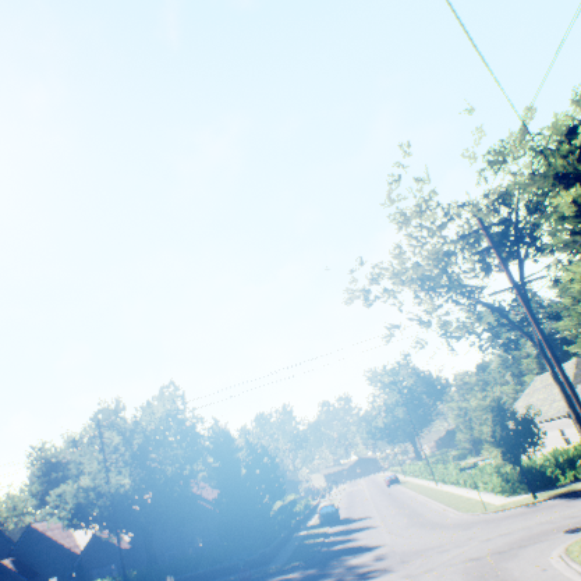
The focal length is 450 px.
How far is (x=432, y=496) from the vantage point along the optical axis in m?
38.4

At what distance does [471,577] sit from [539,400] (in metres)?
36.8

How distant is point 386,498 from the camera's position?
50.1 meters

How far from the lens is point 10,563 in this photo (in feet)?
120

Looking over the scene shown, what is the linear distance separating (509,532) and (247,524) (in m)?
18.4

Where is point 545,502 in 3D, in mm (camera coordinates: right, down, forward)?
(12988, 11161, 23561)

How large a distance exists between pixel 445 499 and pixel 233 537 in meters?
16.6

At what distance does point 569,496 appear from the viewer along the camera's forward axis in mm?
23342

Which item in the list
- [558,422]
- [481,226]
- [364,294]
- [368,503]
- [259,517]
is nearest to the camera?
[481,226]

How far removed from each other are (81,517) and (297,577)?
16928 mm

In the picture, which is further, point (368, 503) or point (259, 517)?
point (368, 503)

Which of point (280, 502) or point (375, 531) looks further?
point (280, 502)

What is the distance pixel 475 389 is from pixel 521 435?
58933mm

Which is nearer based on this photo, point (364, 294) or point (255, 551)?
point (255, 551)

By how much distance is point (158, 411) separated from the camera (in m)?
31.0

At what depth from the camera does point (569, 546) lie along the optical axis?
48.3 feet

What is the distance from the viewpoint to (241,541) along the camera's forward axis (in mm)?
28127

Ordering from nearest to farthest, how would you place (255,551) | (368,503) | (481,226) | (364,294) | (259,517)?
(481,226)
(255,551)
(259,517)
(364,294)
(368,503)

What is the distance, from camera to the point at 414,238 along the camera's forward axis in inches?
1297

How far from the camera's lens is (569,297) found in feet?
254

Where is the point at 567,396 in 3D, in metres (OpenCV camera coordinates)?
(18.36, 7.46, 31.63)

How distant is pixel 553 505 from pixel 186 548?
29.4 meters

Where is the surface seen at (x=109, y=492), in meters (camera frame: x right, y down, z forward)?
(-12.05, 13.46, 27.01)
